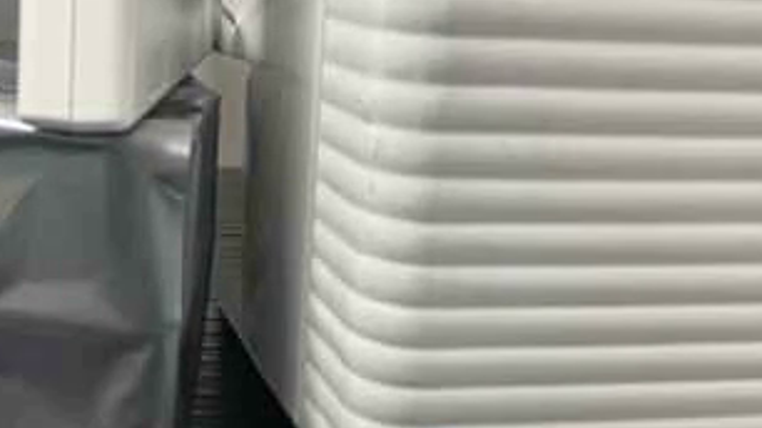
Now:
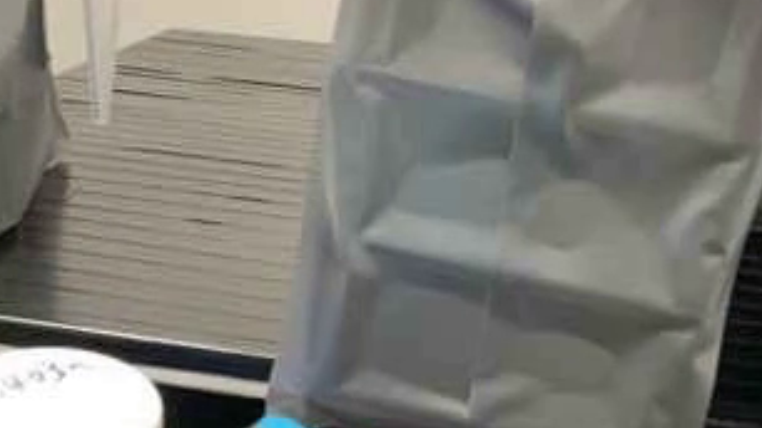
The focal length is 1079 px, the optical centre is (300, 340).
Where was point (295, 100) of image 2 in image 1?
out of view
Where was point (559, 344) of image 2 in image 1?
out of view
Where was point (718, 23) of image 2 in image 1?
[95, 224]
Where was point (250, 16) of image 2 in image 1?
out of view
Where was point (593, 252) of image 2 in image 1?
out of view
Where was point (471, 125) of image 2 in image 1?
out of view
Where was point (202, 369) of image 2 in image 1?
out of view
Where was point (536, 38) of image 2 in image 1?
out of view
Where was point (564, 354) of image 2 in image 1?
out of view
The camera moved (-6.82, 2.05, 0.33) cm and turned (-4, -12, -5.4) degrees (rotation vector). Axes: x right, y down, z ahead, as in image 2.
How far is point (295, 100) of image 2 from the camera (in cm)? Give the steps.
Match in image 1: out of view, so can't triangulate
Estimated depth ~ 57.1 cm
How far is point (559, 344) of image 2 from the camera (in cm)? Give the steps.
Match in image 1: out of view, so can't triangulate
Estimated depth ~ 23.1 cm
